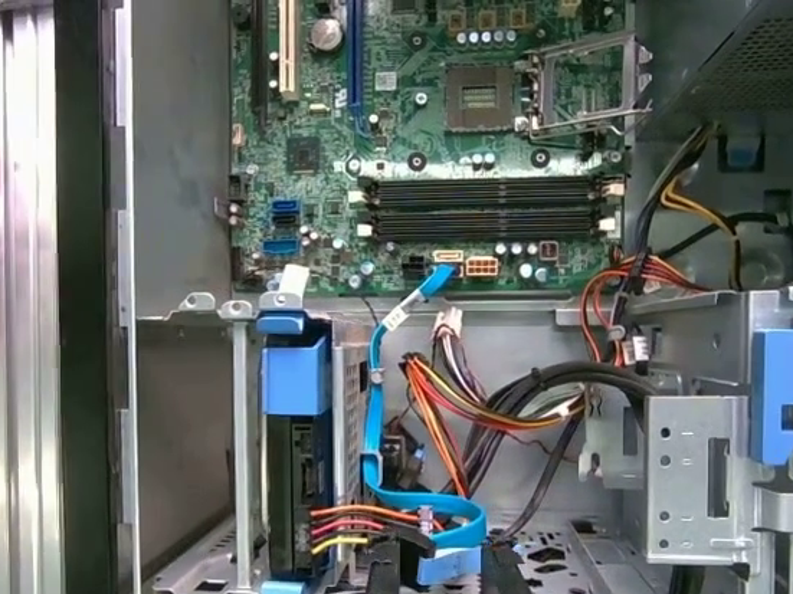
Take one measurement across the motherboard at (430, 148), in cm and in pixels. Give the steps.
Actual size ~ 24.6 cm
Edges: (233, 148), (625, 148)
Size in pixels = 625 - 233 = 392 px
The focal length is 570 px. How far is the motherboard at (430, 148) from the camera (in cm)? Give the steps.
Distance = focal length * actual size / size in pixels = 570 * 24.6 / 392 = 35.8 cm
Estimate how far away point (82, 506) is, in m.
0.217
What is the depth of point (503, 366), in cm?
36.7
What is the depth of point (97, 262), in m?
0.215
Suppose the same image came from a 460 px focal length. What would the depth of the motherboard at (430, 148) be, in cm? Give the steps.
Distance = focal length * actual size / size in pixels = 460 * 24.6 / 392 = 28.9 cm
